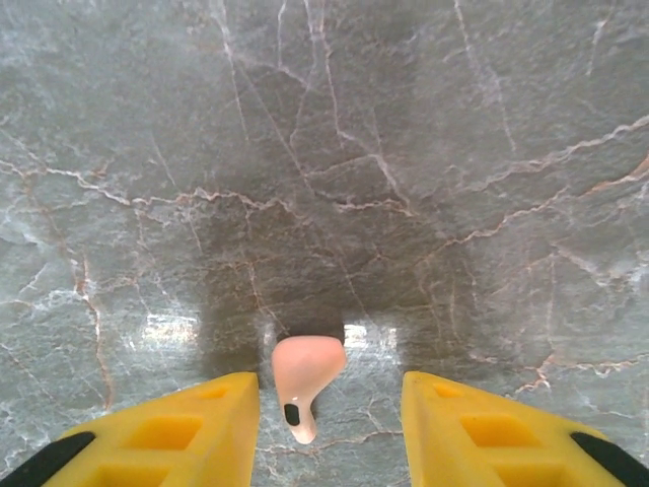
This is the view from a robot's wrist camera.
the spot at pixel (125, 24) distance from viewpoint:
2.7 inches
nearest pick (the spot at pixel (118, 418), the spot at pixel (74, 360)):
The spot at pixel (118, 418)
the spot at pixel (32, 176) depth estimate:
3.1 inches
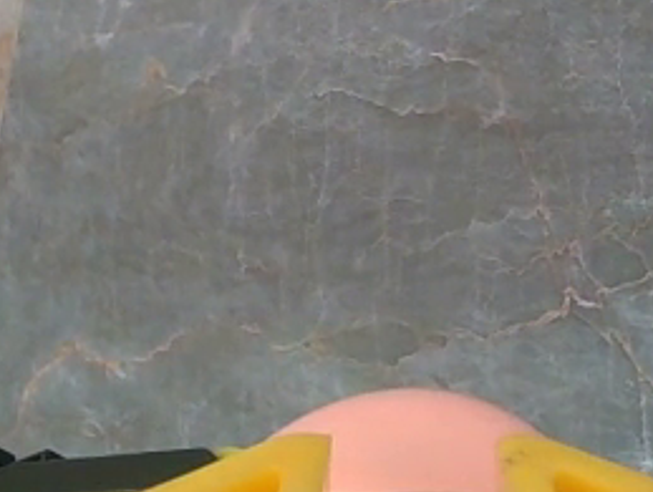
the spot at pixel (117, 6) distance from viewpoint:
20.9 inches
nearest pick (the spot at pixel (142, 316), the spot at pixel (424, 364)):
The spot at pixel (424, 364)
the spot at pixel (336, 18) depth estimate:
15.5 inches
